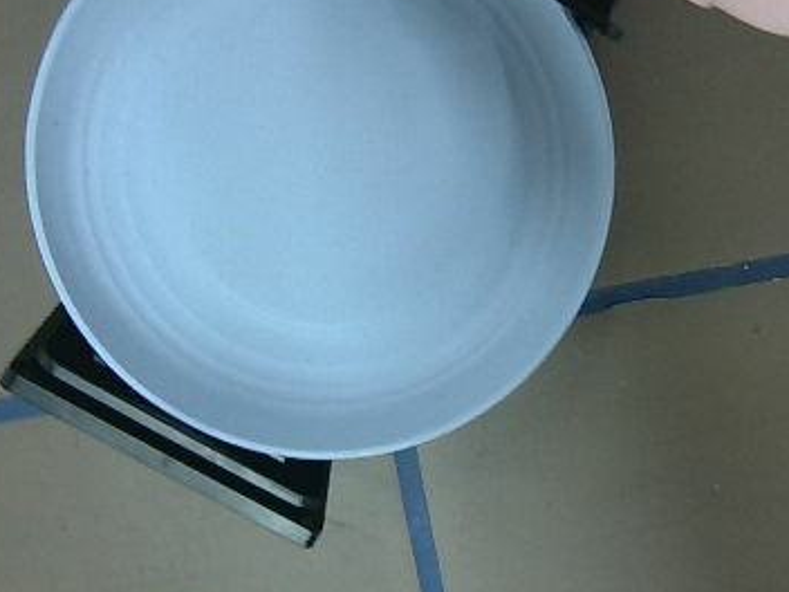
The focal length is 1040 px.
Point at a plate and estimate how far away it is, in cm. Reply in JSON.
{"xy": [323, 144], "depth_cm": 39.5}
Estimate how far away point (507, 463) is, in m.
0.450
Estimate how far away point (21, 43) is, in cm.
38.9
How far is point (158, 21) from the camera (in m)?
0.365
